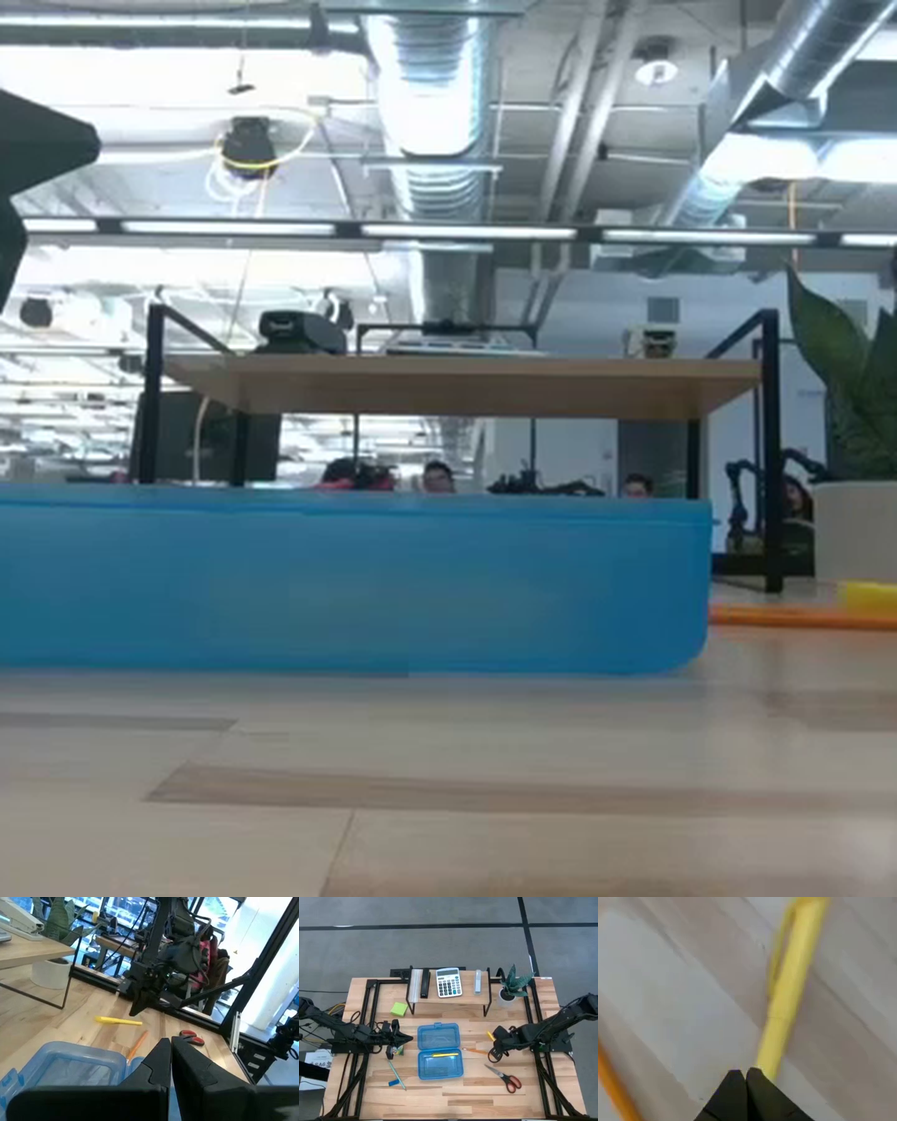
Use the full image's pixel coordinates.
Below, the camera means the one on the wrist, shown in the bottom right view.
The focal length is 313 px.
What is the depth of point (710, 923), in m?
0.14
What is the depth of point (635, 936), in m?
0.14
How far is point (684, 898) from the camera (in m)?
0.14
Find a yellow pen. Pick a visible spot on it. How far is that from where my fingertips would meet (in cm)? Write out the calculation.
Where the fingertips would meet: at (735, 1084), depth ≈ 10.9 cm
Yellow pen: at (790, 972), depth ≈ 13.5 cm
Forward = object depth - fingertip depth = 13.5 - 10.9 = 2.6 cm
Right of the fingertips ≈ 2.7 cm
Down from the fingertips ≈ -4.4 cm
Straight-line distance = √(forward² + right² + down²) = √(2.6² + 2.7² + (-4.4)²) = 5.8 cm
